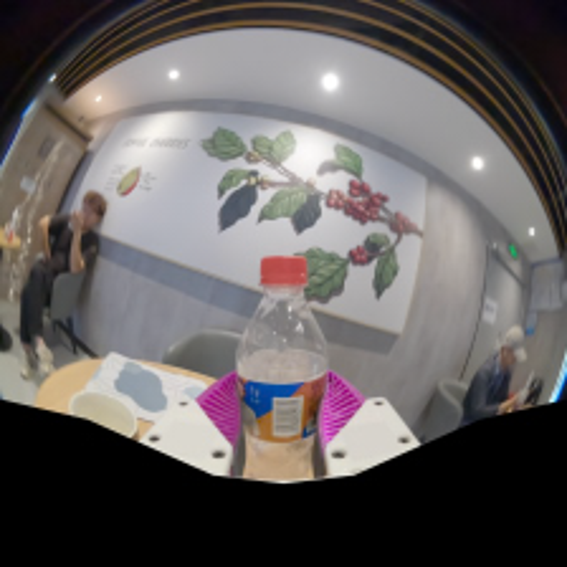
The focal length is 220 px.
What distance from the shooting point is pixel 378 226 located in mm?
1262

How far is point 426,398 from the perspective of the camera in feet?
4.186

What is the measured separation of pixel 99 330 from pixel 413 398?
2.441 m

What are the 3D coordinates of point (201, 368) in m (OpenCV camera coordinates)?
(-0.395, 0.411, 0.955)

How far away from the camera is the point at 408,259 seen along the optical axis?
126.1 centimetres

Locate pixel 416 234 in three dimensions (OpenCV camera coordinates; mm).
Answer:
(893, -326, 1273)

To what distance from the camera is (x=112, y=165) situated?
4.068ft

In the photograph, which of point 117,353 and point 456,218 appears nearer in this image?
point 117,353

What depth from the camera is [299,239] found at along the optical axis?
4.072 feet

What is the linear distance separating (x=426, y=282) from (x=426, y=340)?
16.23 inches

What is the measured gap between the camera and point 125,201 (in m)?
1.227

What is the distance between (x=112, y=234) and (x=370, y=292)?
1.806 meters

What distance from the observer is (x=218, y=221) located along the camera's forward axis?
1233 millimetres

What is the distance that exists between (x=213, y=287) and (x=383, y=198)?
1.207m

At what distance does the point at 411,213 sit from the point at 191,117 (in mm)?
1823

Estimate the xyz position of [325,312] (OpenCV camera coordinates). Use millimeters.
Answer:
(236, 170, 1235)

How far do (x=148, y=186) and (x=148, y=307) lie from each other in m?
0.847

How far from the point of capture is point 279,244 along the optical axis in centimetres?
123.6

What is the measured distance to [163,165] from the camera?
1245mm

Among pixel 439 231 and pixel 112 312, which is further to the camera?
pixel 439 231

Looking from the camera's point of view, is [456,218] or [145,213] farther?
[456,218]
